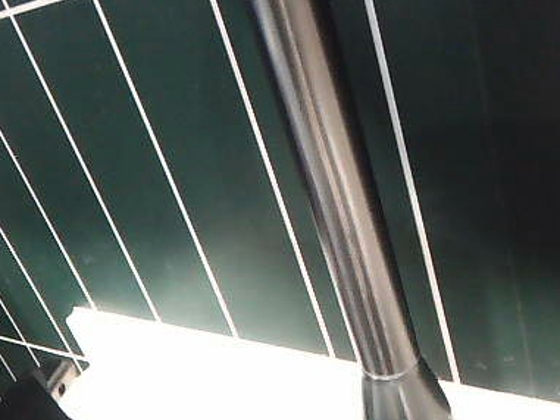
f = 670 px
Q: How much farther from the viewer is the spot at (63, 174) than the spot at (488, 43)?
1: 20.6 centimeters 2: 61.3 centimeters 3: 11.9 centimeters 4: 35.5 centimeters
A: 1
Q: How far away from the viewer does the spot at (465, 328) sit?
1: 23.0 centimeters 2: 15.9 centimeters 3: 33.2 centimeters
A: 3
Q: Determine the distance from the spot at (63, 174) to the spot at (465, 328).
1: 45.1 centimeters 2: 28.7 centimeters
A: 2
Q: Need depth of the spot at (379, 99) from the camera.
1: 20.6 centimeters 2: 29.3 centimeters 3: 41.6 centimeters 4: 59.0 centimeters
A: 2
